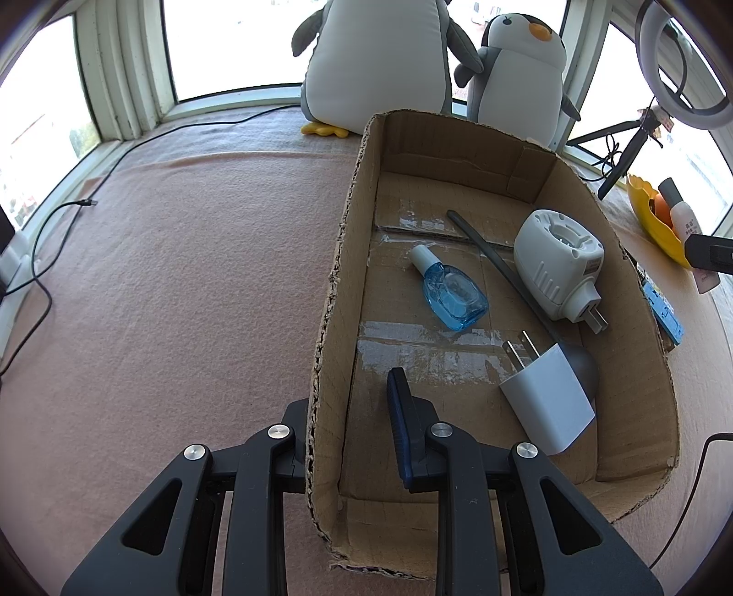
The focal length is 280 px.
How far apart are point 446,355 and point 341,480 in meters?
0.082

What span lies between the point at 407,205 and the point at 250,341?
0.146 metres

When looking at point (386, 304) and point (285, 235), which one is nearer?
point (386, 304)

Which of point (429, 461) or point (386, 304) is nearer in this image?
point (429, 461)

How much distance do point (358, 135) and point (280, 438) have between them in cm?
31.6

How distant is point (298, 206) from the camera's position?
20.4 centimetres

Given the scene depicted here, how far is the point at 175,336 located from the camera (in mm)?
140

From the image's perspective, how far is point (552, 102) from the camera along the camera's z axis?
220 mm

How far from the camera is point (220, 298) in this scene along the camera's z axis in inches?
6.15

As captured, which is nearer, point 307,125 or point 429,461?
point 429,461

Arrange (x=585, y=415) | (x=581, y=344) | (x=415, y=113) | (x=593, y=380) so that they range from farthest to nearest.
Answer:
(x=415, y=113), (x=581, y=344), (x=593, y=380), (x=585, y=415)

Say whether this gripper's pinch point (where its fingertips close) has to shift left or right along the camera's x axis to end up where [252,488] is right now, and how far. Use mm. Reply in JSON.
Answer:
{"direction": "left", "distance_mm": 27}

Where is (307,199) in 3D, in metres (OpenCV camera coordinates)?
(-0.043, -0.083, 0.209)

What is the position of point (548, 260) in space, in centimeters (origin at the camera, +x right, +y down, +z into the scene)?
(10.6, -2.5, 13.5)

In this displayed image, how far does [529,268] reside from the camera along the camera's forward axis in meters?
0.148

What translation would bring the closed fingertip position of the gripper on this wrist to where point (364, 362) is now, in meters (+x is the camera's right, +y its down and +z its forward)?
(0.001, -0.007, 0.007)

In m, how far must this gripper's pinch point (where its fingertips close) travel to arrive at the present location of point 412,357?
0.029

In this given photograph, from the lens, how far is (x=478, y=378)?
0.135m

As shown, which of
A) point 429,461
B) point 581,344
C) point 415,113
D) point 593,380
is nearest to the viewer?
point 429,461

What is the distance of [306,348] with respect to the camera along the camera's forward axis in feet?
0.472

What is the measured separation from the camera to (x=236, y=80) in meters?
0.331

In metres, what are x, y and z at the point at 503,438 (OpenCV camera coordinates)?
(0.070, 0.067, 0.117)

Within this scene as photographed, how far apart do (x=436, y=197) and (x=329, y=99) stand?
0.555ft

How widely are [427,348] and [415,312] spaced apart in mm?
22

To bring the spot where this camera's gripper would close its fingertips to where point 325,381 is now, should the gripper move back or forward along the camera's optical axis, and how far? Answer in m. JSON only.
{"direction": "back", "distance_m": 0.050}

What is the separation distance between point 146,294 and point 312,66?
0.923 feet

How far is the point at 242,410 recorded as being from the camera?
4.85 inches
